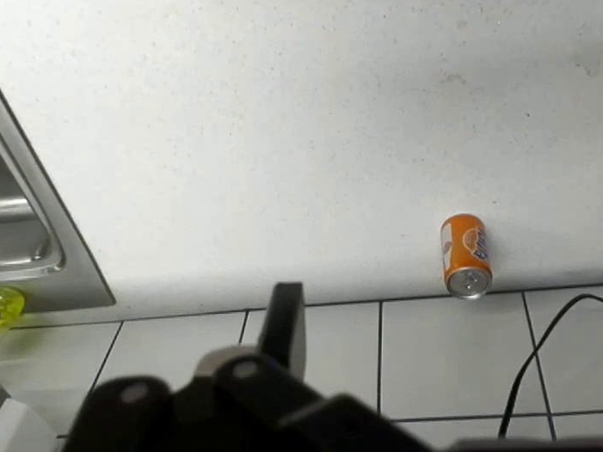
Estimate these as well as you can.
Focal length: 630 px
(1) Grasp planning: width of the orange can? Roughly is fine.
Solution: I'd put it at 5 centimeters.
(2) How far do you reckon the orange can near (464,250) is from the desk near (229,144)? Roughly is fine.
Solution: Close to 31 centimeters.
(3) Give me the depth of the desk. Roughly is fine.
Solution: Roughly 75 centimeters.
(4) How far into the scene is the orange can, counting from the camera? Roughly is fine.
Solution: Looks like 75 centimeters.
